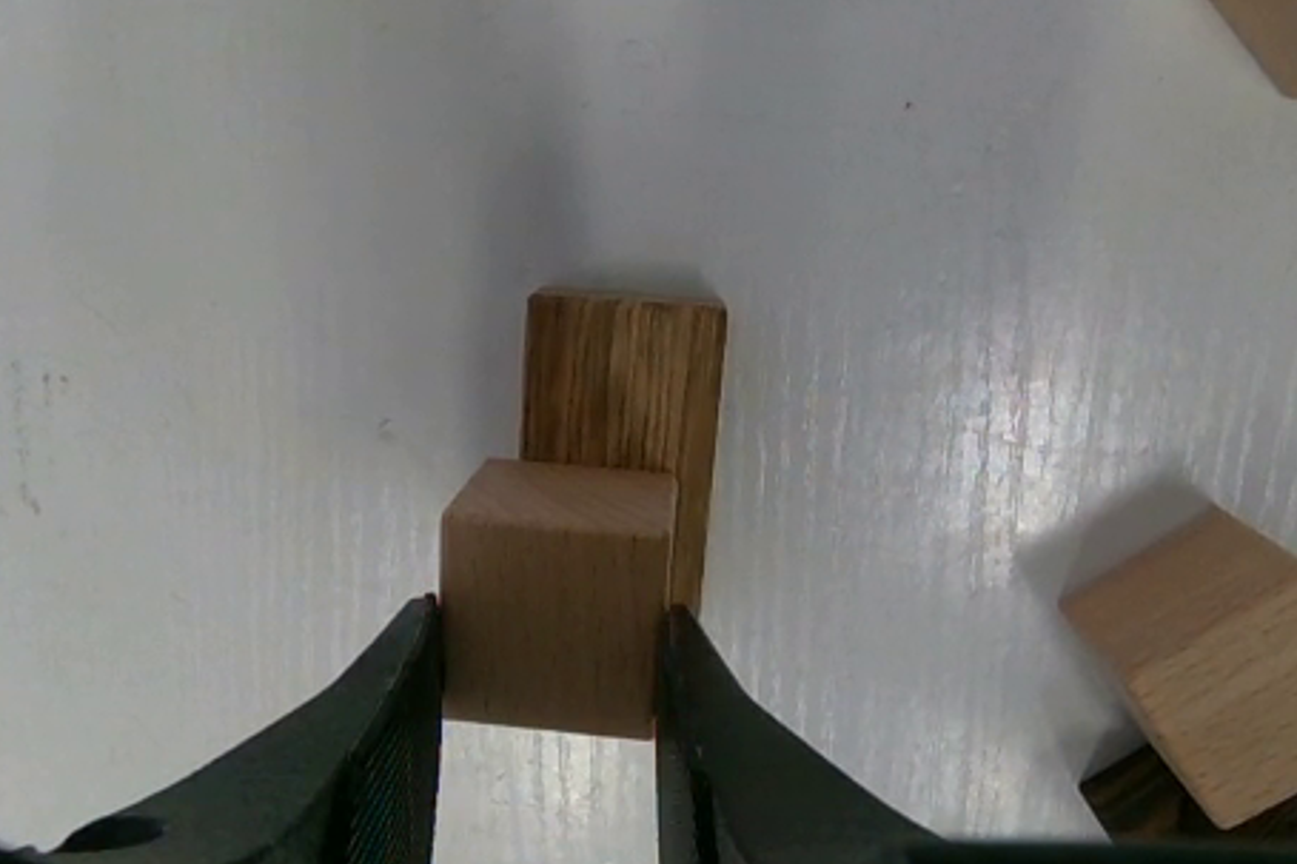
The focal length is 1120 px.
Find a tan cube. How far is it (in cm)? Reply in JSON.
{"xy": [554, 548], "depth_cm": 14.4}
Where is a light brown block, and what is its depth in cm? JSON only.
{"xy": [1258, 691], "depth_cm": 15.5}
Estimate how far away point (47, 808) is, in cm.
21.3
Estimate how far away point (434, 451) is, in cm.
18.7
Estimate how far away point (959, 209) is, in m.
0.17
